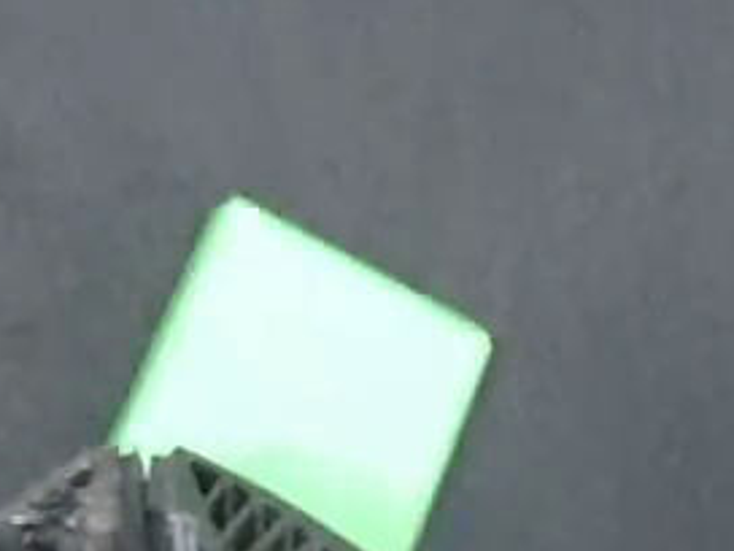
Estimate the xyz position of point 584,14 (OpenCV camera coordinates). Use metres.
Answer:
(0.030, -0.036, 0.177)

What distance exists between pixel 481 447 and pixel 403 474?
0.064ft

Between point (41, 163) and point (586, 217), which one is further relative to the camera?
point (586, 217)

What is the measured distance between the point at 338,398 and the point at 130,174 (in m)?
0.038

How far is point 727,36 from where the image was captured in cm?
18.6

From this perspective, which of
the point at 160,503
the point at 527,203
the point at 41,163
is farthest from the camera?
the point at 527,203

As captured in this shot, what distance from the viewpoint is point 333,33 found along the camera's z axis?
16.3 centimetres

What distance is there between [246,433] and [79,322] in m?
0.025

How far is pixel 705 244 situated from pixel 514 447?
0.042 metres

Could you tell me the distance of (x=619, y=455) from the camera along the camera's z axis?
17.0 centimetres

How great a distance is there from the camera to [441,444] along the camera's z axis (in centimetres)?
14.8

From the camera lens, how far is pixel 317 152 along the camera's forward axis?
160 mm

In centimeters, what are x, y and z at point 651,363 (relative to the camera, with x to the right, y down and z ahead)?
(3.9, 1.2, 17.3)

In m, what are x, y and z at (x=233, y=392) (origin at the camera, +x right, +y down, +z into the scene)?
(-0.015, 0.014, 0.140)

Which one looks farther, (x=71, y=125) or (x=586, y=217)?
(x=586, y=217)

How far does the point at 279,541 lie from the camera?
0.112m

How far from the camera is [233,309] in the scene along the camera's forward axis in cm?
14.2

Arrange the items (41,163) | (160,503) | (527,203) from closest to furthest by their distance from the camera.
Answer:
1. (160,503)
2. (41,163)
3. (527,203)

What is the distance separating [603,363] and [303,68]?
0.057 meters

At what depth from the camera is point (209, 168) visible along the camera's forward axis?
0.154m

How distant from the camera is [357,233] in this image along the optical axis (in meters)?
0.160

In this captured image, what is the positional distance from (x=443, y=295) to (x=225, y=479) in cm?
5.3

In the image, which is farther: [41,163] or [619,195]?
[619,195]
